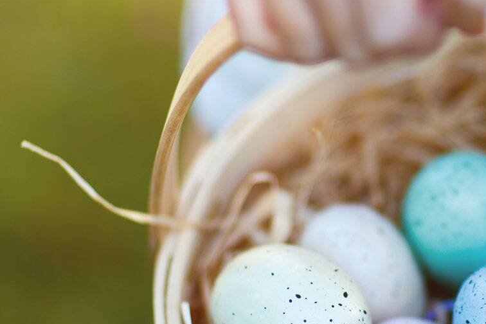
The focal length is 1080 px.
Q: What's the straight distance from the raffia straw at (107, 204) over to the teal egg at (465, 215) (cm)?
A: 11.9 centimeters.
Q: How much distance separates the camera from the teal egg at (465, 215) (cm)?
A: 37.2 centimeters.
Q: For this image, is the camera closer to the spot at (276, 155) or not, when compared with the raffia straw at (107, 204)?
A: No.
